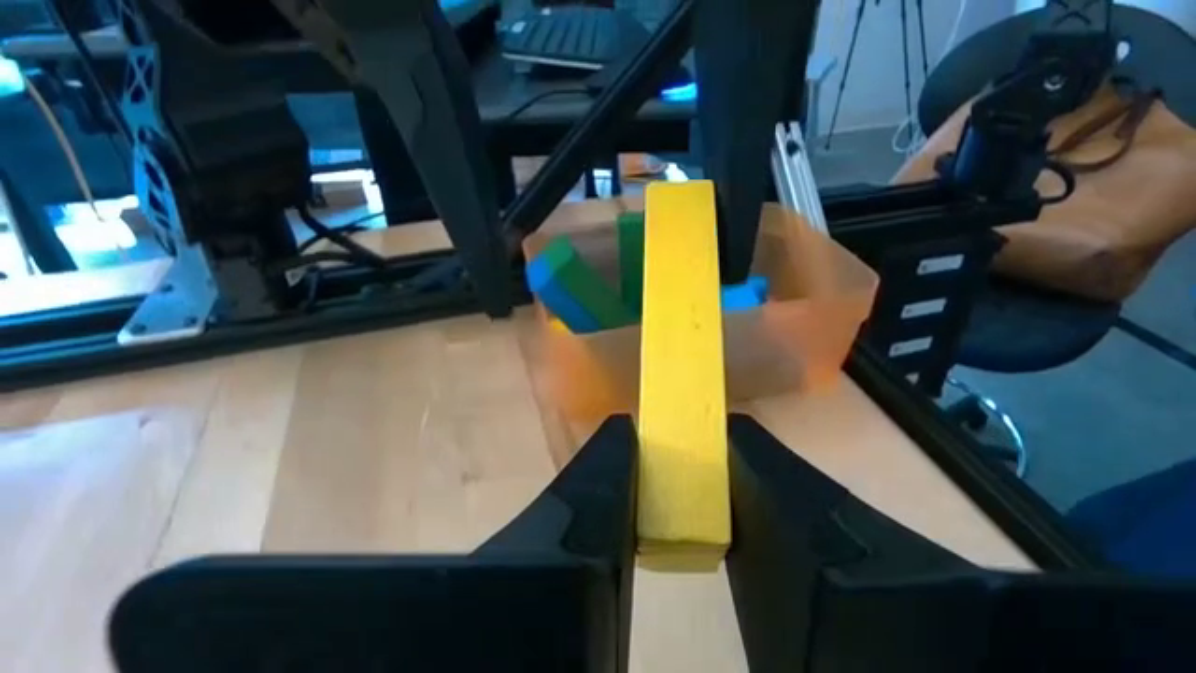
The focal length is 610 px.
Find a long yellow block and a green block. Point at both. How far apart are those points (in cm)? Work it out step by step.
Long yellow block: pixel (683, 526), depth ≈ 9.0 cm
Green block: pixel (628, 225), depth ≈ 34.1 cm
Gap across the image ≈ 9.3 cm
Depth gap = 34.1 − 9.0 = 25.1 cm
Total distance = √(gap across the image² + depth gap²) = √(9.3² + 25.1²) = 26.8 cm
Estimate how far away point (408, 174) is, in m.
0.702
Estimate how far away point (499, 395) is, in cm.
36.2
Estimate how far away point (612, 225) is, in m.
0.362
